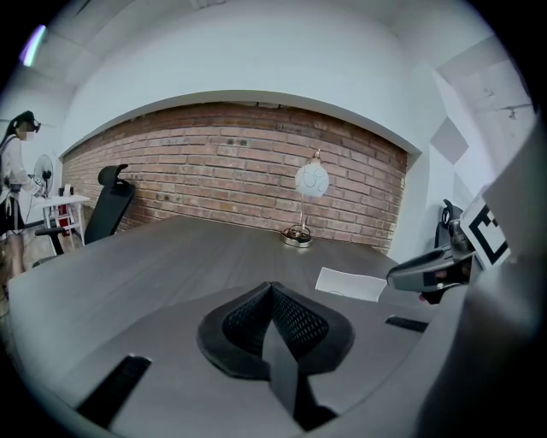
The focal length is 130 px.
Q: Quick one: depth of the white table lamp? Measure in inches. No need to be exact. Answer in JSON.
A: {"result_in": 17}
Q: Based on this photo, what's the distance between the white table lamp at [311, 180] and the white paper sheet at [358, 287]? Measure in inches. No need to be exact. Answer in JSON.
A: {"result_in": 14}
